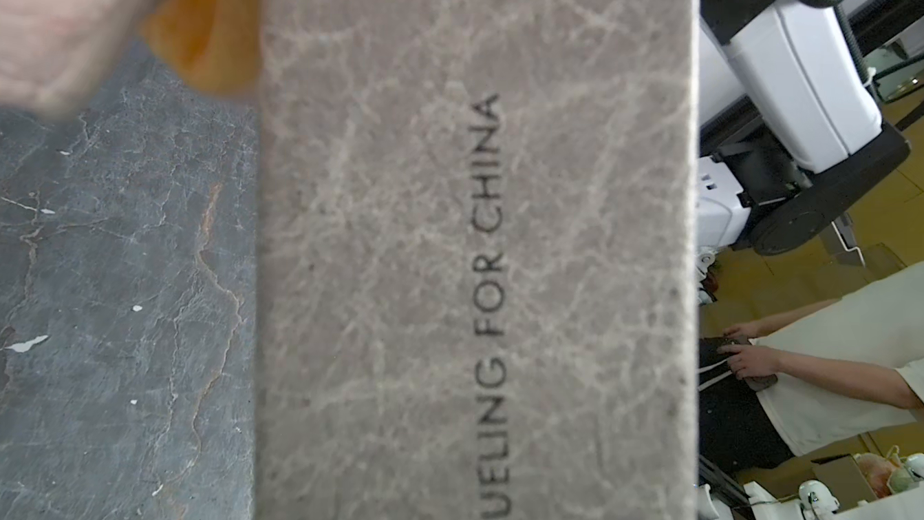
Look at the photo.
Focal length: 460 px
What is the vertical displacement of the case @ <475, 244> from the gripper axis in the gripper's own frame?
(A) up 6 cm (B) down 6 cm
A
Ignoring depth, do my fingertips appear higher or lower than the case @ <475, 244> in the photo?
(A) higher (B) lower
B
